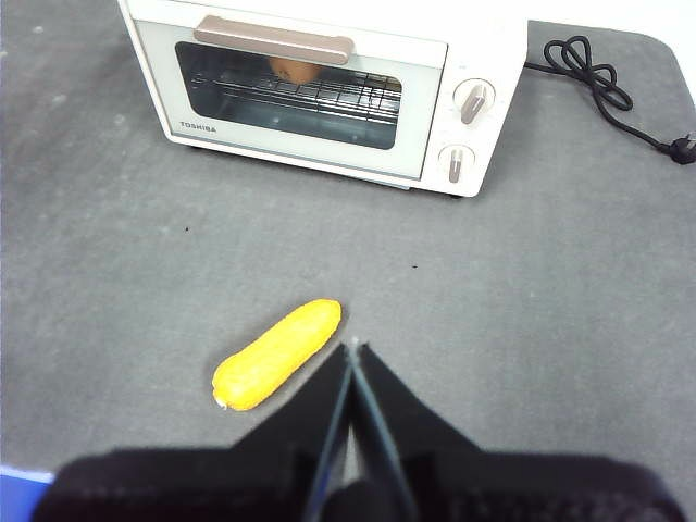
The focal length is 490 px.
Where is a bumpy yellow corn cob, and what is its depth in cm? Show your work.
Pixel: (275, 353)
Endpoints: (216, 400), (341, 310)
Apparent size = √((341 − 216)² + (400 − 310)²) = 154 px
Real size ≈ 13.2 cm
Distance = focal length × real size / apparent size = 490 × 13.2 / 154 = 42.0 cm
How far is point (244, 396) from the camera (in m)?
0.394
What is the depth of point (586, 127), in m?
0.660
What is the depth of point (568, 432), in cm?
42.6
